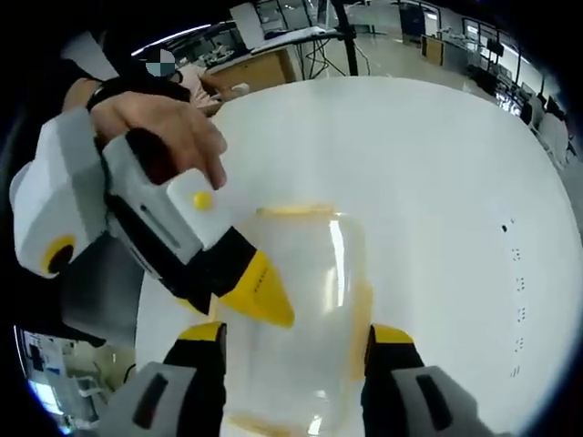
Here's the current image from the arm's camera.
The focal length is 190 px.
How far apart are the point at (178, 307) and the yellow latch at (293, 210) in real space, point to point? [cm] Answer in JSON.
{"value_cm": 20.8}
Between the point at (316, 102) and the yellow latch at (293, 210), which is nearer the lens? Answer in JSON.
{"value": "yellow latch at (293, 210)"}
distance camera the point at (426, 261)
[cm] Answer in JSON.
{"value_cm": 16.9}
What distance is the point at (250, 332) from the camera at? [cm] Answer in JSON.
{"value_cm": 18.5}
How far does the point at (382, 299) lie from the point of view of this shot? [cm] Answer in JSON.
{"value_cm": 16.8}
